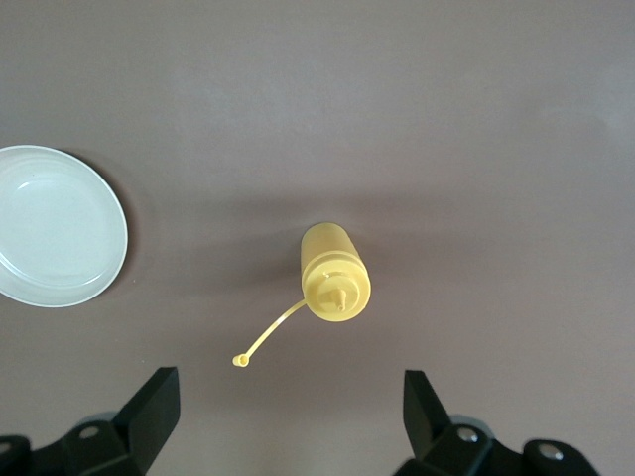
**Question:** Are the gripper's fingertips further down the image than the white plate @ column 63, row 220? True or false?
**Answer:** True.

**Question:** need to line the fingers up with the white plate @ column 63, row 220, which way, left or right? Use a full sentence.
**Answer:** Relative to the end effector, the white plate @ column 63, row 220 falls on the left.

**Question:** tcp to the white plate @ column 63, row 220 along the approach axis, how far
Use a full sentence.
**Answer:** Along the gripper's pointing direction, the white plate @ column 63, row 220 lies ahead of the fingertips by 0.322 metres.

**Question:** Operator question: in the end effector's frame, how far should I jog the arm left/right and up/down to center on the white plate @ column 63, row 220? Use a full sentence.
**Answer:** In the gripper's own frame, pointing the fingers straight at the white plate @ column 63, row 220 calls for a shift of 0.307 metres left and 0.047 metres up.

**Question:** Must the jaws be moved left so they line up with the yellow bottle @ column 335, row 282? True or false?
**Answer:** False.

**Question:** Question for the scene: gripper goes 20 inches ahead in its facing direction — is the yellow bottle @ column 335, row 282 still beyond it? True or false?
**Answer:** False.

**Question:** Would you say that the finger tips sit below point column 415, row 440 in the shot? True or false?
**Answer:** False.

